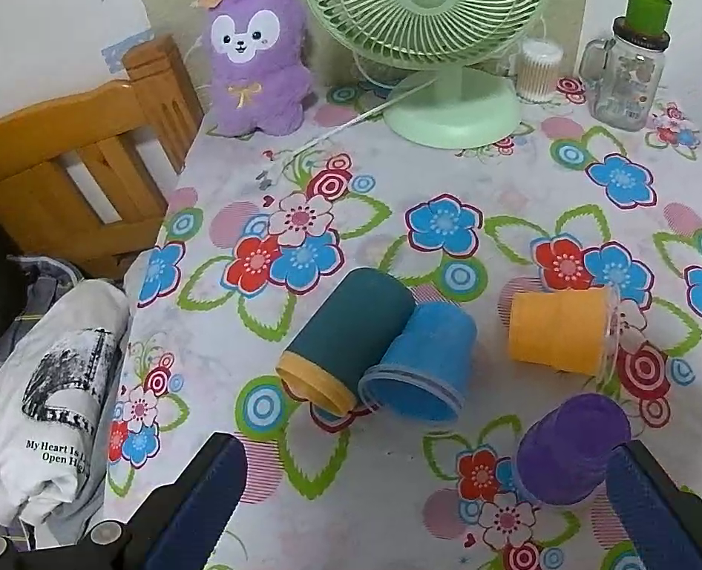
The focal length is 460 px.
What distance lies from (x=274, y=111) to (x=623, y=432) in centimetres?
51.3

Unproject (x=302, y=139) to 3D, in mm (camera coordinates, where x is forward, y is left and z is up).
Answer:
(559, 65, 185)

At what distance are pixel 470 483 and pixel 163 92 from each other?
60.8 cm

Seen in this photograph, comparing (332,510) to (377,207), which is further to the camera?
(377,207)

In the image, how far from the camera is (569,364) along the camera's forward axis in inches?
11.95

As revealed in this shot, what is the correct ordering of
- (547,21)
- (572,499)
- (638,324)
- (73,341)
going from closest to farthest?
(572,499) < (638,324) < (547,21) < (73,341)

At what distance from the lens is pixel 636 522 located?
7.9 centimetres

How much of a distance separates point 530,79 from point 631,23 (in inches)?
6.41

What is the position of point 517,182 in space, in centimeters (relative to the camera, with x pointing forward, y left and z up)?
(46.2, -17.7, 11.4)

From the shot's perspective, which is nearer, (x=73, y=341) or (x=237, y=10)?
(x=237, y=10)

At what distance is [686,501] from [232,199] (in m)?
0.52

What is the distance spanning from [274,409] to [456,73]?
422 mm

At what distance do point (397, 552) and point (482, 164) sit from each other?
40.2cm

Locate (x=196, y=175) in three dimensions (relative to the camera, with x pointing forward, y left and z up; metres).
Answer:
(0.555, 0.202, 0.141)

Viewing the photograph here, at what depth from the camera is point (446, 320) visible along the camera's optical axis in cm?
32.2

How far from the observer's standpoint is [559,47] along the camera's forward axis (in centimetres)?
49.6

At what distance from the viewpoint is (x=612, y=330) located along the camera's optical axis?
347mm

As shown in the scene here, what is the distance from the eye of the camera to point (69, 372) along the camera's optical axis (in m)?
0.53

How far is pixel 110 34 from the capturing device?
1.736ft

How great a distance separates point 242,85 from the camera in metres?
0.52

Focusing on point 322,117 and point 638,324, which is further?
point 322,117

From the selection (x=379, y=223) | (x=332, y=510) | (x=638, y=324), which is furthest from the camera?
(x=379, y=223)

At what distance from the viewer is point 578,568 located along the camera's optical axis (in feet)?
0.81
